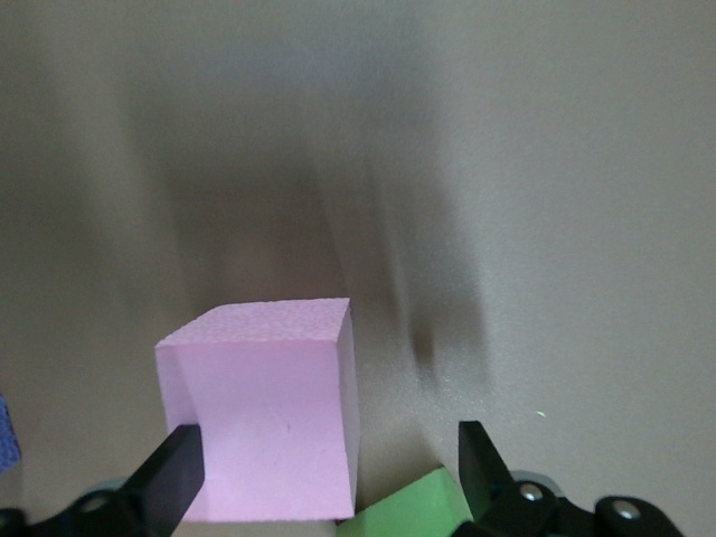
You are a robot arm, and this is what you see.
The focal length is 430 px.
Hey, is the green block @ 407,506 within 4 centimeters of your fingertips right now? Return a boolean.

false

Would you say the light pink block @ 267,408 is less than 7.5 centimeters from the gripper's fingertips? Return a boolean.

true

